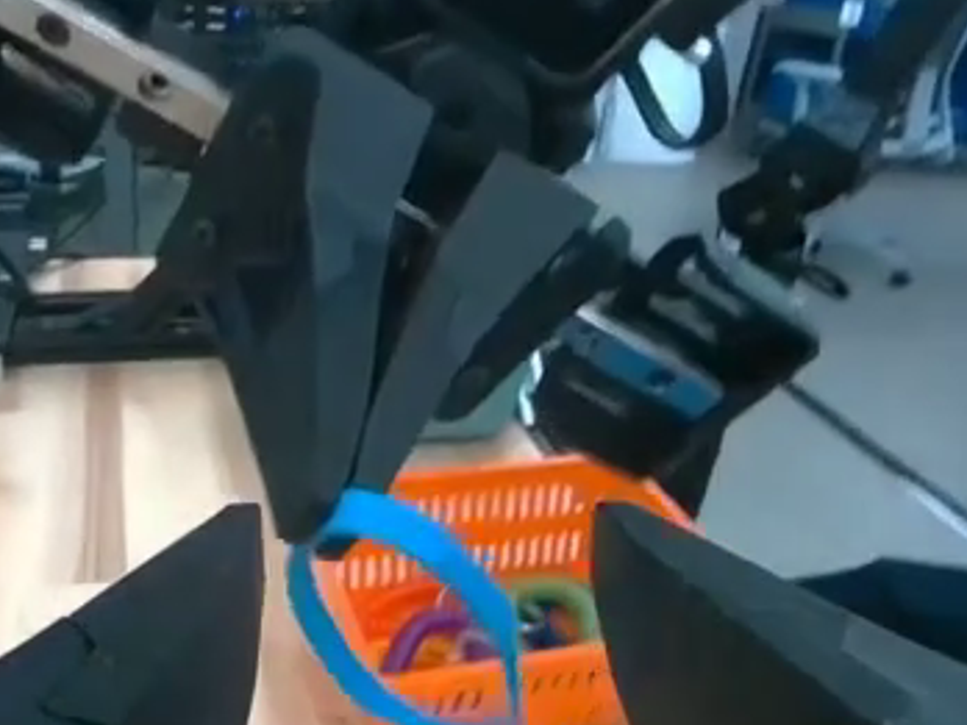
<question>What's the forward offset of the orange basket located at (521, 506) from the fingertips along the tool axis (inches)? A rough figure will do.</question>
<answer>10</answer>
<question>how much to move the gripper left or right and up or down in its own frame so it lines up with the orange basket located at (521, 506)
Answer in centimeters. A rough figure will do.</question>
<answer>right: 6 / down: 13</answer>
